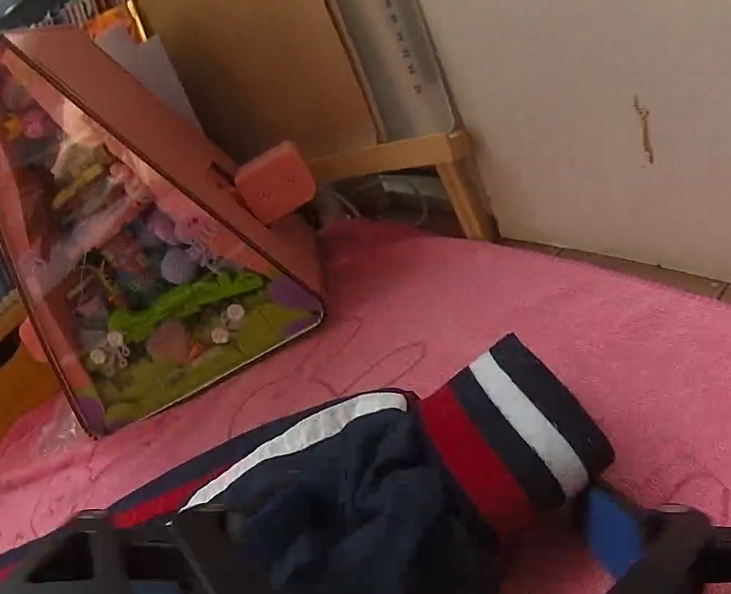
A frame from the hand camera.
camera range gap the spot at (x=199, y=114) over the spot at (x=314, y=155) ... 5.9 cm
the spot at (x=588, y=207)-to-spot at (x=322, y=41) depth gap ... 4.7 cm
the spot at (x=344, y=344) z distance from camera ... 26.4 cm
range to the spot at (x=151, y=108) ... 28.2 cm
the spot at (x=199, y=114) to the spot at (x=588, y=207) straight line ... 29.8 cm
3D dist the spot at (x=47, y=220) to the spot at (x=344, y=344) ... 17.3 cm
